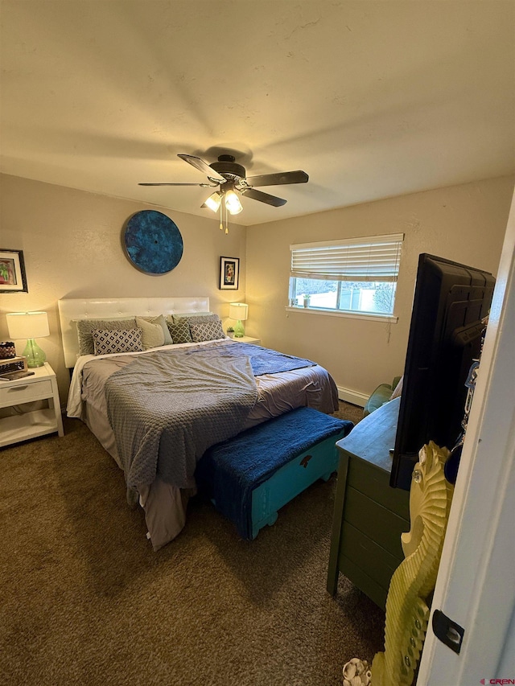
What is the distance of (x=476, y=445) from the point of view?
41cm

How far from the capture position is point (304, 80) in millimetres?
1272

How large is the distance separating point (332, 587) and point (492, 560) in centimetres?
126

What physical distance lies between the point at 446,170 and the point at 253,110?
162 centimetres

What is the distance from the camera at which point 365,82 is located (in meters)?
1.28

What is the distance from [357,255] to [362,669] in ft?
10.3

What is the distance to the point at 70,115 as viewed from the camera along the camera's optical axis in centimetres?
158

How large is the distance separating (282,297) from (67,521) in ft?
10.7

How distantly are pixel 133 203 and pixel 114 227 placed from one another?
35 centimetres

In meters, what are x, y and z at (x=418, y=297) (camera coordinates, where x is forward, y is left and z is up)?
(0.65, -0.37, 0.11)

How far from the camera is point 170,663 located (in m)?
1.09

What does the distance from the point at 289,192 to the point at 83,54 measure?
192cm

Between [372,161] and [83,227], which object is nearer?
[372,161]

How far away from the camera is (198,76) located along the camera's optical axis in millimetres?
1280

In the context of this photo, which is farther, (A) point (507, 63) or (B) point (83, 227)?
(B) point (83, 227)

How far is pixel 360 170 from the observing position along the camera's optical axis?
7.20 ft

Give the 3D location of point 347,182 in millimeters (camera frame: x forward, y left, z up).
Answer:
(2453, -782, 1403)

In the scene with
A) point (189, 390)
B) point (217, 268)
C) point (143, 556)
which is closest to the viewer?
point (143, 556)

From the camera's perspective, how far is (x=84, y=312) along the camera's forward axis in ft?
9.95

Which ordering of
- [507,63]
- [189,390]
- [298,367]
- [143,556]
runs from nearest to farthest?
[507,63], [143,556], [189,390], [298,367]

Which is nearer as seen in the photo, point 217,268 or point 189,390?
point 189,390

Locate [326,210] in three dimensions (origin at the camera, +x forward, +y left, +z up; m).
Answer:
(3.35, -0.82, 1.58)

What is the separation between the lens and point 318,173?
229 centimetres
